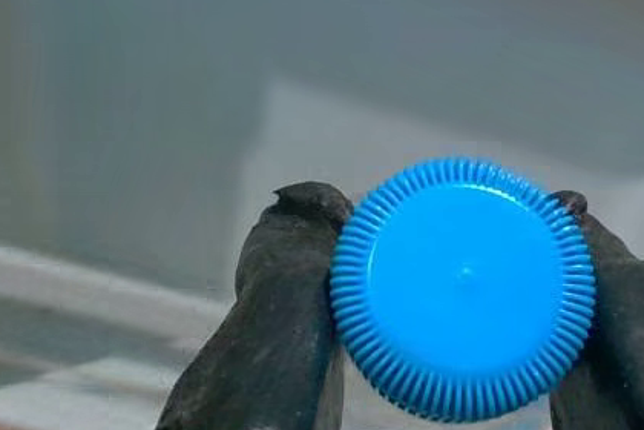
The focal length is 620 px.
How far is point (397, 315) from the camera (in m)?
0.071
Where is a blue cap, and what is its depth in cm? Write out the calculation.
Position in the image: (462, 272)
Endpoints: (331, 289), (594, 289)
Size in the image = 594 - 331 = 263 px
Real size ≈ 3.1 cm
Distance from the camera = focal length × real size / size in the image = 620 × 3.1 / 263 = 7.3 cm
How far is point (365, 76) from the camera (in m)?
0.268
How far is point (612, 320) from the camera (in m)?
0.070
